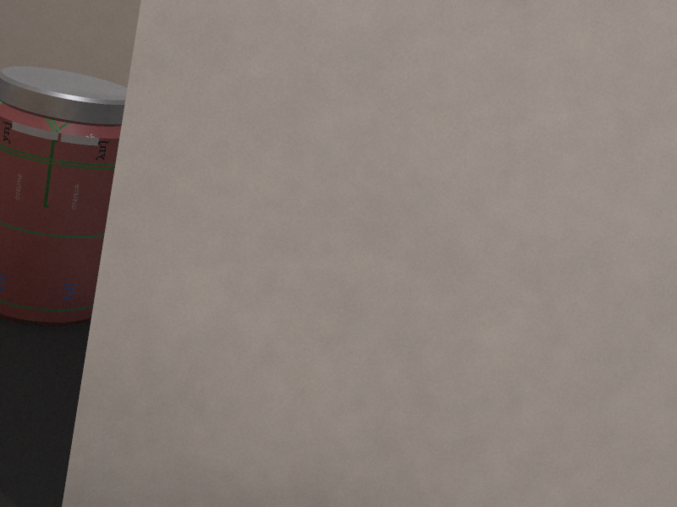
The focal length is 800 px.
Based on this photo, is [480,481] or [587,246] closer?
[587,246]

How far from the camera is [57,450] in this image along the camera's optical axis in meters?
0.358

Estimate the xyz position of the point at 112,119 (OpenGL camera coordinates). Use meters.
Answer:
(-0.124, 0.073, -0.436)

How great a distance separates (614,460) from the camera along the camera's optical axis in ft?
1.004

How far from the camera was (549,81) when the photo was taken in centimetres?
25.8

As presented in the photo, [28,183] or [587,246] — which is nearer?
[587,246]

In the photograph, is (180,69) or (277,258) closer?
(180,69)

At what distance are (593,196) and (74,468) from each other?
212 millimetres

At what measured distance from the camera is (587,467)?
307mm

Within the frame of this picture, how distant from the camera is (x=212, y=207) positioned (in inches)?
10.47

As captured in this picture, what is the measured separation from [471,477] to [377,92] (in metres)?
0.151

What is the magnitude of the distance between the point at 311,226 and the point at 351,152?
1.12 inches

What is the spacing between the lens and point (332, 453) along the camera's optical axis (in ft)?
0.982

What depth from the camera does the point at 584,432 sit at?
30.1 centimetres

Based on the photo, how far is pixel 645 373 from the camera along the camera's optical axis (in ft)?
0.966

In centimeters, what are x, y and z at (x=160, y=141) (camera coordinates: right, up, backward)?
(-5.8, 3.6, -25.8)

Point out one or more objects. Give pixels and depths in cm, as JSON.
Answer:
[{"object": "jar", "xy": [54, 191], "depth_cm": 43.0}]

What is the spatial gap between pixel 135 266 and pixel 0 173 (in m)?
0.201
